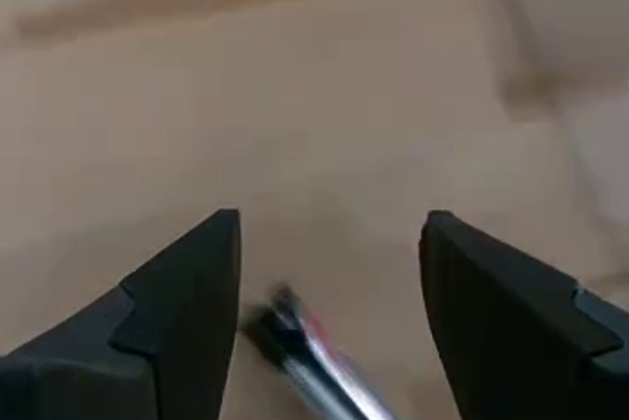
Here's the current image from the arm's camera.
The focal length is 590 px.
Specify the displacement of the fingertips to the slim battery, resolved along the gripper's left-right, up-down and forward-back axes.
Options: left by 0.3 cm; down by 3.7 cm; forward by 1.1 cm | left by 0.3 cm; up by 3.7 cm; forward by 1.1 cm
left by 0.3 cm; down by 3.7 cm; forward by 1.1 cm
